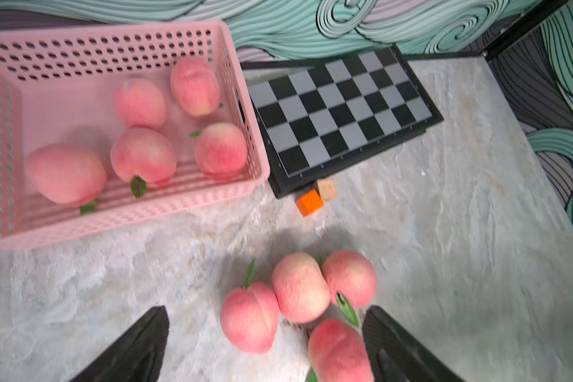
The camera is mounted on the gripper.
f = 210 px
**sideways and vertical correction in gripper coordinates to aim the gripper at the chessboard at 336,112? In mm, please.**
Go 130 millimeters right and 39 millimeters up.

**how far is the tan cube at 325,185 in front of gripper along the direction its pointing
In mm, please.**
About 256 millimeters along the axis.

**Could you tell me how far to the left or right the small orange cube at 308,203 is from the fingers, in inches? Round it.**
Just about 3 inches right.

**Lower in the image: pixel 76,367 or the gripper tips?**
In the image, pixel 76,367 appears lower than the gripper tips.

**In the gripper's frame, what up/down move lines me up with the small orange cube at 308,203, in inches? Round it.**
It's 3 inches down.

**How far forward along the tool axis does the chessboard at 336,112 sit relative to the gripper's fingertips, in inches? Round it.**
13 inches or so.

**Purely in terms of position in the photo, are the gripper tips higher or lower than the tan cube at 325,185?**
The gripper tips are lower in the photo.

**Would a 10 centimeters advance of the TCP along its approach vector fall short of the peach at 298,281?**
Yes

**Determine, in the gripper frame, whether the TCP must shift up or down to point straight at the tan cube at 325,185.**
Shift down.

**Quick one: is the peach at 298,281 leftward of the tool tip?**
No

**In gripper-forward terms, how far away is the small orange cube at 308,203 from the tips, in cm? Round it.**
Looks like 24 centimeters.

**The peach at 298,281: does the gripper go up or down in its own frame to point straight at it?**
You'd move down.

